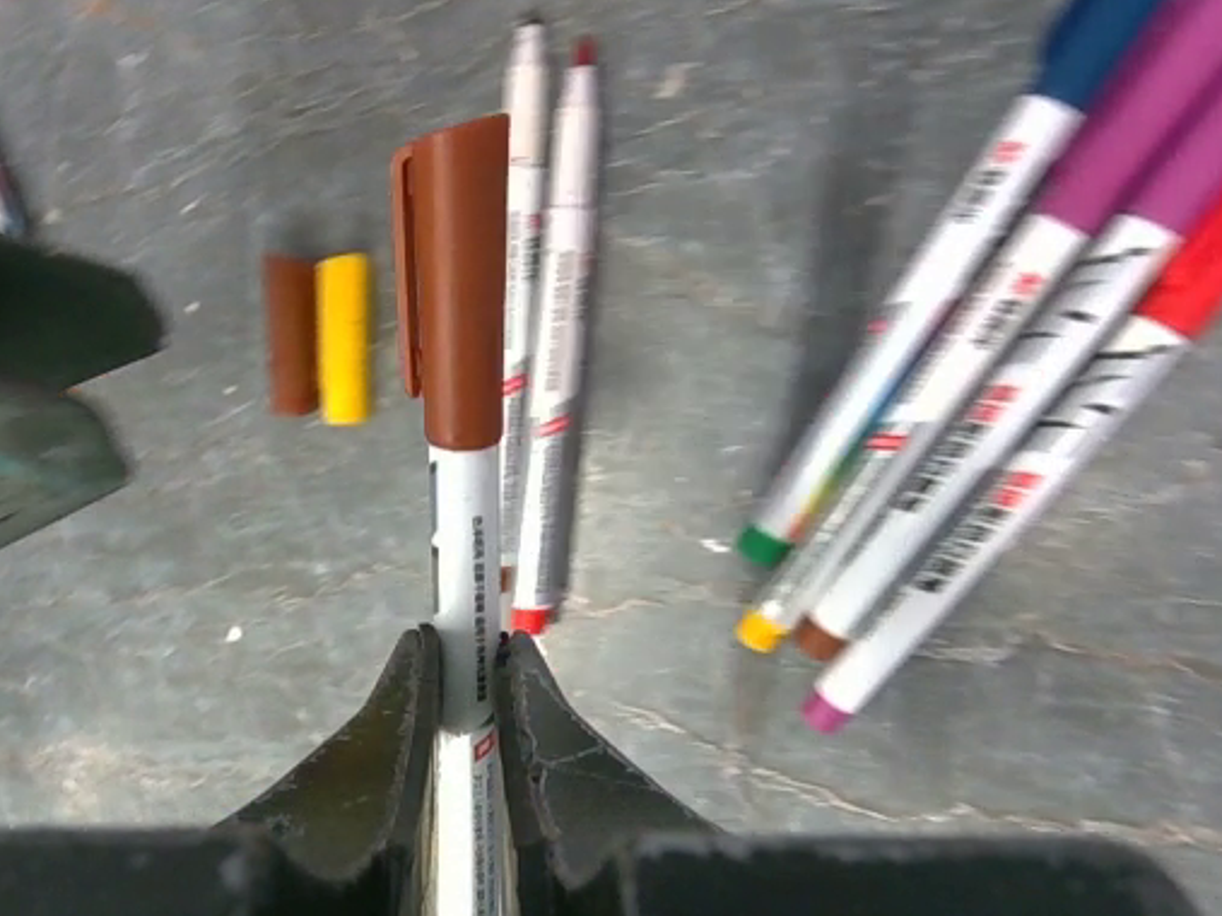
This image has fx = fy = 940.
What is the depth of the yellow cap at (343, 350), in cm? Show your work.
Actual size ~ 4.1 cm
Opposite edges: (343, 256), (343, 423)
Size in pixels = 423 - 256 = 167 px
Distance = focal length * actual size / size in pixels = 940 * 4.1 / 167 = 23.1 cm
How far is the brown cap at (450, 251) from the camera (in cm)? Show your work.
Actual size ~ 3.9 cm
Opposite edges: (450, 128), (450, 449)
Size in pixels = 449 - 128 = 321 px
Distance = focal length * actual size / size in pixels = 940 * 3.9 / 321 = 11.4 cm
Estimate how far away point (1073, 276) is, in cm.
16.6
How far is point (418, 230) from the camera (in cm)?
11.8
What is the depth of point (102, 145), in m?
0.27
